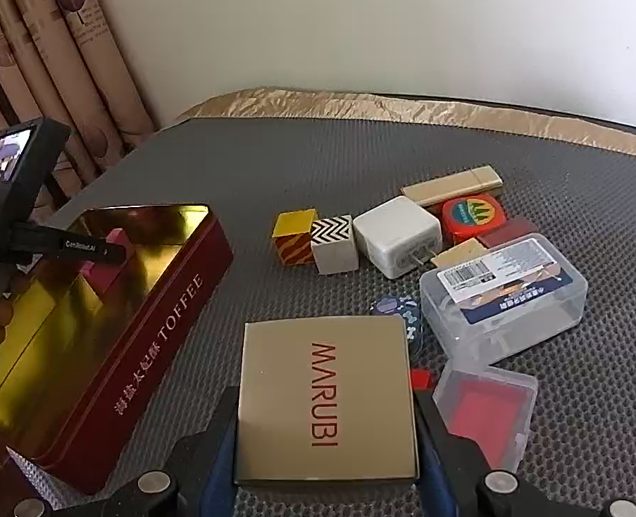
Question: Compare the depth of point (248, 183) and point (19, 143); which is closer to the camera?
Answer: point (19, 143)

Question: How far does point (139, 299) lie from the point of view of this shot in centimeters? A rough figure will do.
Answer: 36

Question: Does the camera see point (93, 191) at a greater distance than point (116, 122)? Reply YES or NO.
Answer: NO

Question: how far away is point (437, 136) from the camera in this shot
(Unit: centimeters) A rough figure will do.
Answer: 44

Question: need distance point (93, 191) to point (92, 293)
(Unit: centimeters) A rough figure will do.
Answer: 27

